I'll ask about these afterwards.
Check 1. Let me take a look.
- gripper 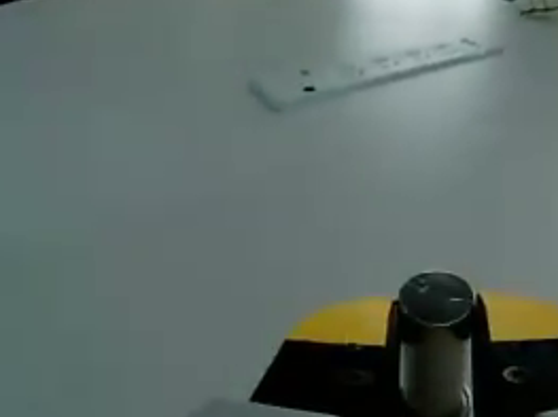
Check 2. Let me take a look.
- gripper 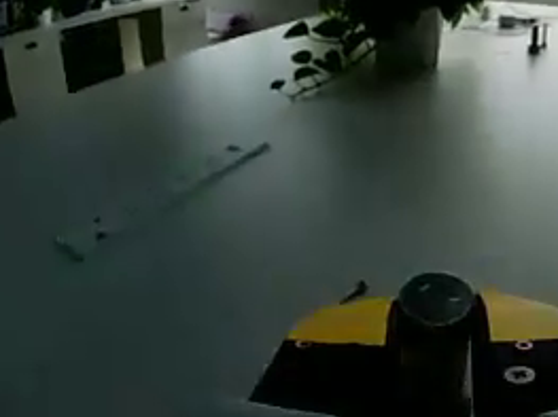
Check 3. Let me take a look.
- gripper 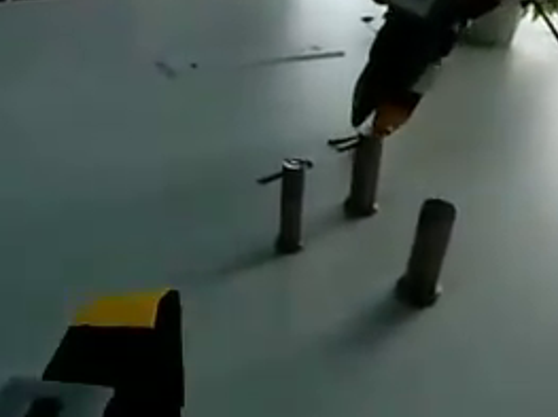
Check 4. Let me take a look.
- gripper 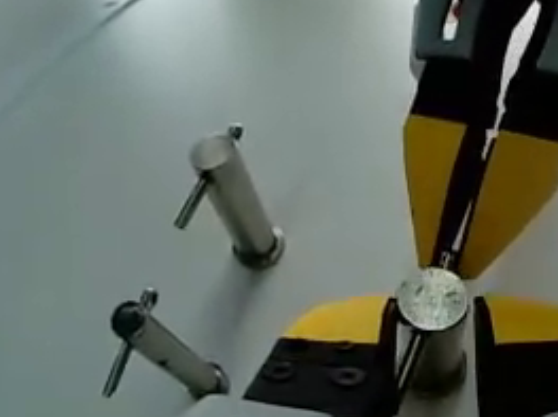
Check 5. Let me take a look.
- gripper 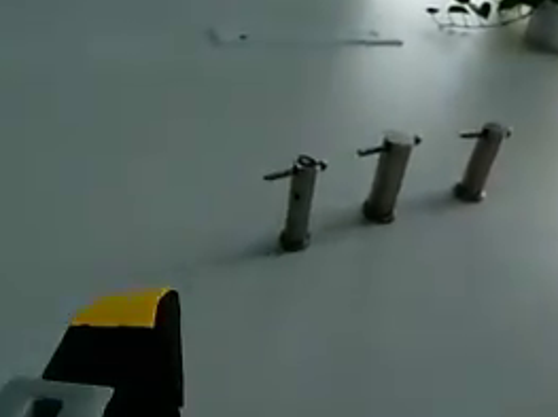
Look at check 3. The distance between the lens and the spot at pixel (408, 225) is 322 millimetres.
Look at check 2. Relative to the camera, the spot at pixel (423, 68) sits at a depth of 815 millimetres.
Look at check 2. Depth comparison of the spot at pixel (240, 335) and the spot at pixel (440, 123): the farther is the spot at pixel (440, 123).
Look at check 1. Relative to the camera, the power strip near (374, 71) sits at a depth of 392 millimetres.
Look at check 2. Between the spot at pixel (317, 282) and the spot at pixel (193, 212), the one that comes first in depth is the spot at pixel (317, 282).
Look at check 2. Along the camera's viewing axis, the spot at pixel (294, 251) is 394 millimetres out.
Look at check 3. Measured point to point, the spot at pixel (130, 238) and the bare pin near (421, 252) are 187 millimetres apart.
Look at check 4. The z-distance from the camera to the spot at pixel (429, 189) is 128 millimetres.
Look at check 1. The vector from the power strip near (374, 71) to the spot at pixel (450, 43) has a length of 132 millimetres.
